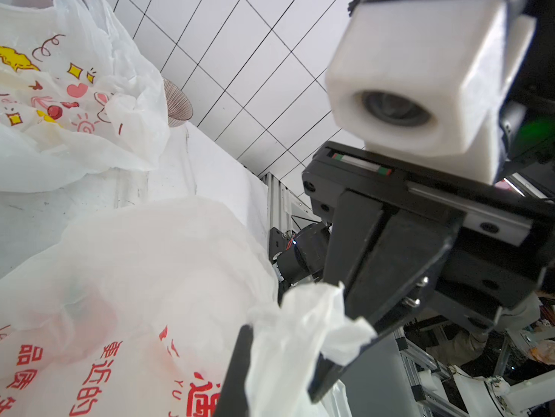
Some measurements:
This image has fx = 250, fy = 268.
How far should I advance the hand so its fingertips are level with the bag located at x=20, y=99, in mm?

About 265 mm.

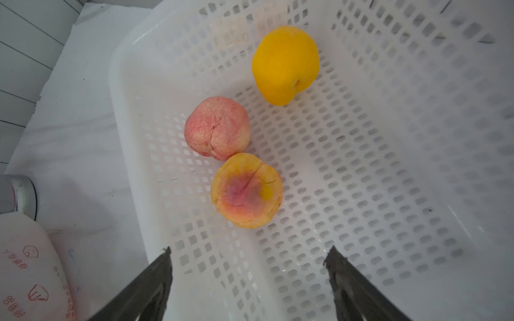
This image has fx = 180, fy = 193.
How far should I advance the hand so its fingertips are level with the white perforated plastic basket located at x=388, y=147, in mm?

About 120 mm.

